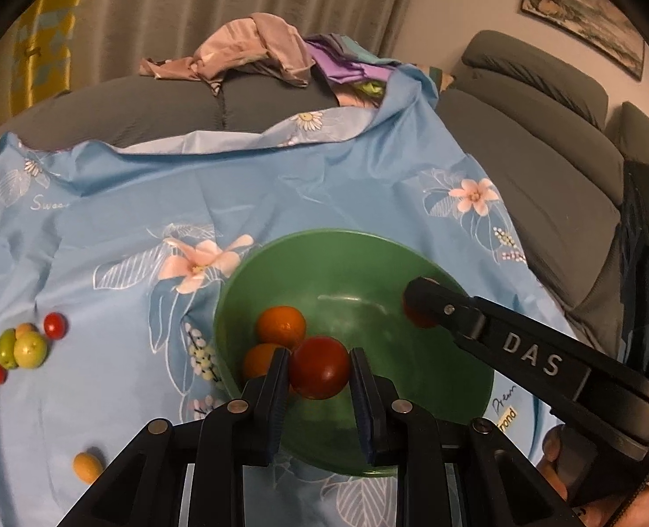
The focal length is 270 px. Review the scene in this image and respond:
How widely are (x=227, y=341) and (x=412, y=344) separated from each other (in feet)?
0.57

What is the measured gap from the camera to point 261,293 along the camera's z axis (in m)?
0.22

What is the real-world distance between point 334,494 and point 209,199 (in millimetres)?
388

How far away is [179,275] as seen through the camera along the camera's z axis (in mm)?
229

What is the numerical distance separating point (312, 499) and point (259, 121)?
589mm

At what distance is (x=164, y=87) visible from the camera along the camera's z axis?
1.239 ft

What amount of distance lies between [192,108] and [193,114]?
15mm

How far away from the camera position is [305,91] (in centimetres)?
52.3

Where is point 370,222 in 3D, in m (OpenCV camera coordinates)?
(0.074, -0.067, 0.429)

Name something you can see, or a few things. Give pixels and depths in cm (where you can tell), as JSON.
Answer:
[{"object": "grey sofa", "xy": [542, 183], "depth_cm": 50.2}, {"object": "small yellow-orange fruit", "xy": [86, 465]}, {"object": "red tomato", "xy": [318, 367], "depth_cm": 10.4}, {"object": "green bowl", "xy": [433, 401], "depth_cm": 19.4}, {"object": "crumpled pinkish cloth", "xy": [252, 46]}, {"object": "light blue flowered cloth", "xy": [147, 204], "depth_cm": 34.2}]

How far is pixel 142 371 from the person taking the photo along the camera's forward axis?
0.589 feet

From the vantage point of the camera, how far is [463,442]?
59 millimetres

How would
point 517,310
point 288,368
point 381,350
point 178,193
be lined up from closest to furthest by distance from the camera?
point 288,368 → point 381,350 → point 517,310 → point 178,193

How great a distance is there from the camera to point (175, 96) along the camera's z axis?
392mm

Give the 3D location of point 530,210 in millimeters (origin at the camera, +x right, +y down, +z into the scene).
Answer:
(488, -138, 498)

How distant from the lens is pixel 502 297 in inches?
14.01

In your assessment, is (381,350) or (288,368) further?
(381,350)

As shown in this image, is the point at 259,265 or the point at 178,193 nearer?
the point at 259,265
